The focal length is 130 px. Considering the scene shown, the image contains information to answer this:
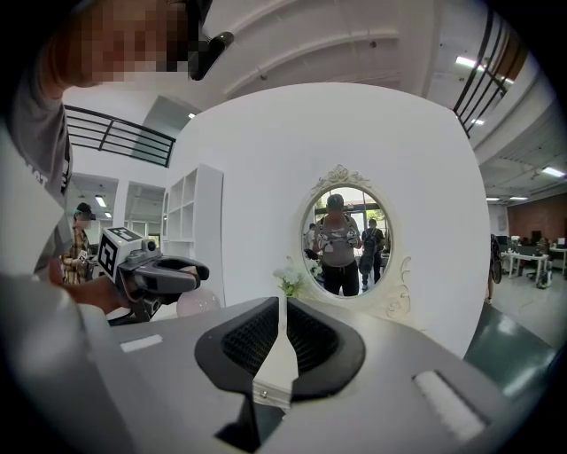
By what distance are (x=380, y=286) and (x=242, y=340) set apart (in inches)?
28.29

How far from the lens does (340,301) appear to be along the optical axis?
62.1cm

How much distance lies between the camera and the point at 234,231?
105.4 centimetres

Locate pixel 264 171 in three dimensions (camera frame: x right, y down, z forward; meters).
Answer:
(-0.130, -0.402, 0.915)

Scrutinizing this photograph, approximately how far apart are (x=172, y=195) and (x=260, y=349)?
1791mm

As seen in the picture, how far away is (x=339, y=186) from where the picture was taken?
635mm

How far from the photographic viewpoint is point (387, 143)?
0.524 m

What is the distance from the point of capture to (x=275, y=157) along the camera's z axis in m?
0.868

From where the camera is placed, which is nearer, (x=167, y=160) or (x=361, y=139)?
(x=361, y=139)

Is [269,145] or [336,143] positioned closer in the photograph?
[336,143]

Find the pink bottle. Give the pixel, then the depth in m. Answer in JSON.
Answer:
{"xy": [198, 302], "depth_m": 0.174}

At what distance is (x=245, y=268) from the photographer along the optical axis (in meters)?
0.973

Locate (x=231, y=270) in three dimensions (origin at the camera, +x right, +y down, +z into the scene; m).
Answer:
(-0.428, 0.363, 1.057)

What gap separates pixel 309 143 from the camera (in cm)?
74.1

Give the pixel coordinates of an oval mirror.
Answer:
(345, 239)

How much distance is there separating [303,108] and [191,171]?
1.060m

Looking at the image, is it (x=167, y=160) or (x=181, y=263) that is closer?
(x=181, y=263)

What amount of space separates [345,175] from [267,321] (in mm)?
678

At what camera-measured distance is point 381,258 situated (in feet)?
1.786
